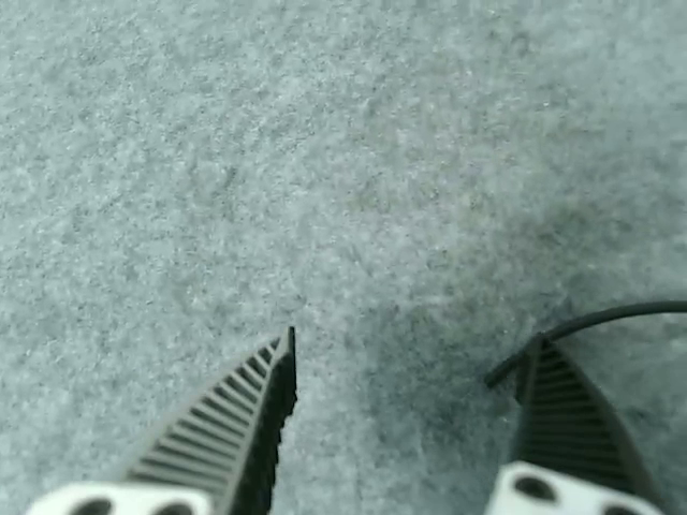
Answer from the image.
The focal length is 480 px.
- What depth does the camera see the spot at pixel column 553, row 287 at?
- Roughly 15.0 cm.
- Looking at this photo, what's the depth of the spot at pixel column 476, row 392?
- Depth: 14.6 cm.
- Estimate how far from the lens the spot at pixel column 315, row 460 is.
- That's 15.3 cm.
